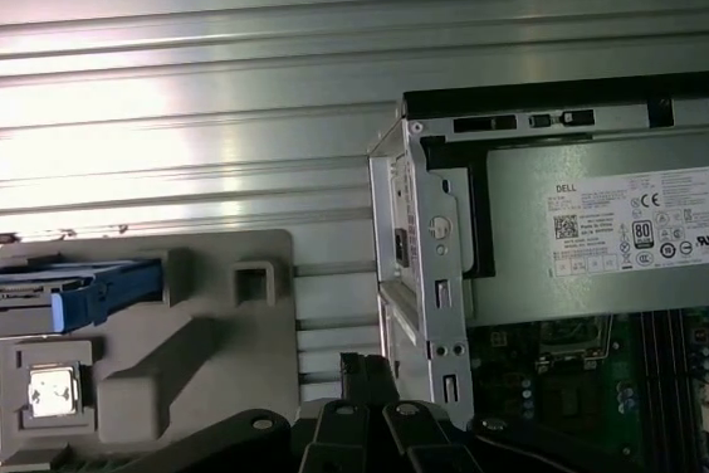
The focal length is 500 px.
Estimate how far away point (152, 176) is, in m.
0.38
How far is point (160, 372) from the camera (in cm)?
23.7
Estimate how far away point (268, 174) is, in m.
0.38
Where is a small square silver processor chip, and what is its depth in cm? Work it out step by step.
Location: (53, 388)
Opposite edges: (28, 393), (78, 389)
Span in pixels = sqrt((78 - 28)^2 + (393 - 389)^2) = 50 px
Real span: about 3.5 cm
Distance from the camera = focal length * real span / span in pixels = 500 * 3.5 / 50 = 35.0 cm
